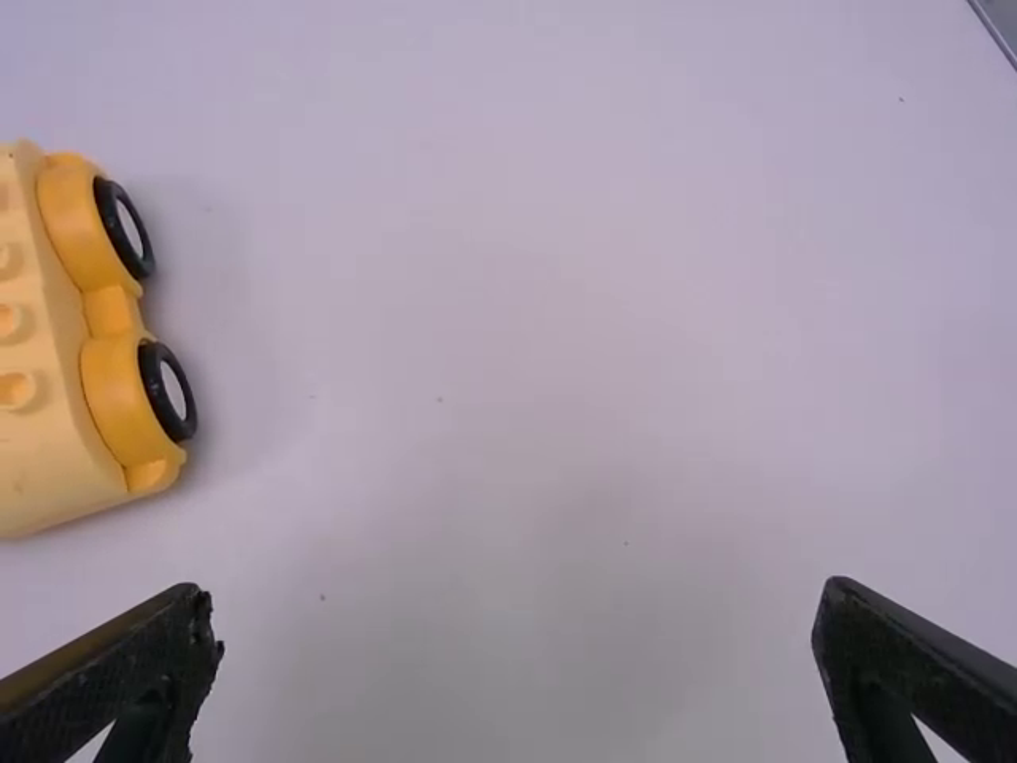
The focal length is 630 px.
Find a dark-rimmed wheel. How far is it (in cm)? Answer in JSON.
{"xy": [170, 398], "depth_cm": 14.9}
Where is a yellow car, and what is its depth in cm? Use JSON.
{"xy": [97, 401], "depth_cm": 13.6}
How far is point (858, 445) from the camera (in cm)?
20.2
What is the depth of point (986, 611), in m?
0.195
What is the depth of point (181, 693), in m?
0.087
